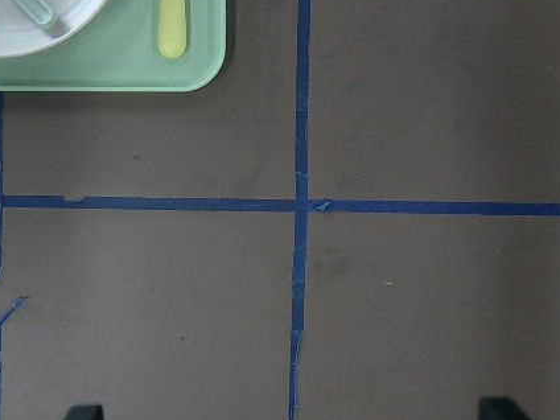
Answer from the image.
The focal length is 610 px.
1. How far from the camera would you say point (474, 281) is? Answer in a sentence.
The distance between the lens and point (474, 281) is 512 mm.
2. How far from the camera would you say point (299, 227) is? Answer in a sentence.
From the viewpoint of this photo, point (299, 227) is 498 mm away.
3. Along the viewing direction, how far away is point (365, 278)? Answer in a sentence.
The camera sees point (365, 278) at a depth of 505 mm.
4. Camera distance of point (324, 143)? Answer in a sentence.
The distance from the camera to point (324, 143) is 493 mm.
5. Point (143, 238) is how far from the camera? Answer in a sentence.
From where the picture was taken, point (143, 238) is about 489 mm away.
6. distance from camera to point (42, 24)? Answer in a sentence.
The camera sees point (42, 24) at a depth of 464 mm.
